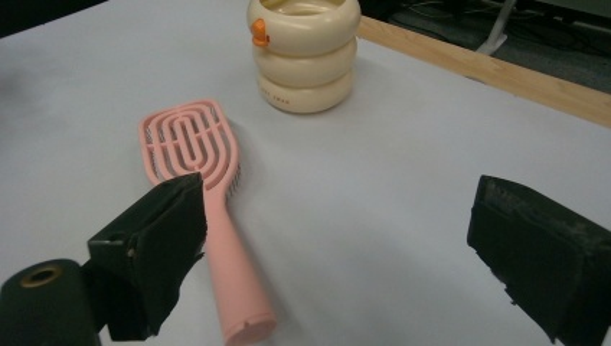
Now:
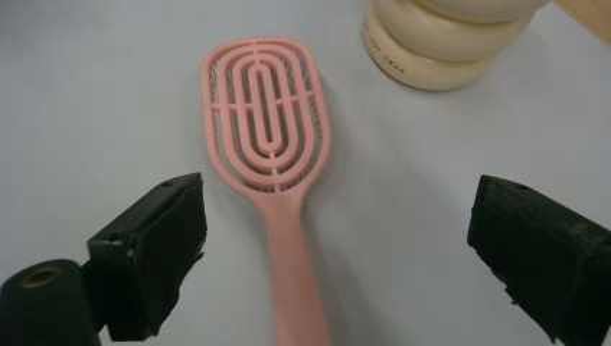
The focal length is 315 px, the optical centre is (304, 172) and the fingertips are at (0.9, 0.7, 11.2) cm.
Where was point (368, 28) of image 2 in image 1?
[259, 83]
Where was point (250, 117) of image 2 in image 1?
[177, 148]
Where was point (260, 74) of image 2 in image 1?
[182, 122]
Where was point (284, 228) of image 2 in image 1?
[215, 217]
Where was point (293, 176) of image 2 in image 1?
[214, 177]
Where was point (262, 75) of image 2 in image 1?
[184, 122]
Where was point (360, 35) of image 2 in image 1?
[258, 91]
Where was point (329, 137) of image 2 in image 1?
[236, 148]
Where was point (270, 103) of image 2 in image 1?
[191, 137]
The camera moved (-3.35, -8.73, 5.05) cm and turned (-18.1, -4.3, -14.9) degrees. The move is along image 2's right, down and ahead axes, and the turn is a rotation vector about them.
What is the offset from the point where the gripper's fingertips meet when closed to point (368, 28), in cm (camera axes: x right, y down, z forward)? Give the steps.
Same point in image 1: (259, 83)
Lens distortion: small
Without the rotation = (259, 83) rotated by (18.1, 4.3, 14.9) degrees = (320, -45)
Disparity in y = -45 - 28 = -73 px
Pixels from centre = -45 - 172 = -217 px
Depth = (focal length * move down - pixels from centre * move ahead) / disparity = (315 * (-8.73) - (-217) * 5.05) / (-73) = (-2749.95 - (-1095.85)) / (-73) = -1654.1 / (-73) = 22.7 cm
Right of the camera: about 4.6 cm
Down from the camera: about -10.5 cm
Offset = (right, down, depth) - fingertips = (4.6, -10.5, 22.7) - (0.9, 0.7, 11.2) = (3.7, -11.2, 11.5) cm
Between the fingers? no
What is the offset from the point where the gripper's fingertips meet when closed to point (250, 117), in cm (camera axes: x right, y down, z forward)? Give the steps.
Same point in image 1: (177, 148)
Lens distortion: small
Without the rotation = (177, 148) rotated by (18.1, 4.3, 14.9) degrees = (218, 13)
Disparity in y = 13 - 117 = -104 px
Pixels from centre = 13 - 172 = -159 px
Depth = (focal length * move down - pixels from centre * move ahead) / disparity = (315 * (-8.73) - (-159) * 5.05) / (-104) = (-2749.95 - (-802.95)) / (-104) = -1947 / (-104) = 18.7 cm
Right of the camera = (x - centre x) * depth / focal length = (250 - 304) * 18.7 / 315 = -3.2 cm
Down from the camera = (y - centre y) * depth / focal length = (117 - 172) * 18.7 / 315 = -3.3 cm
Offset = (right, down, depth) - fingertips = (-3.2, -3.3, 18.7) - (0.9, 0.7, 11.2) = (-4.1, -4.0, 7.5) cm
Between the fingers? no
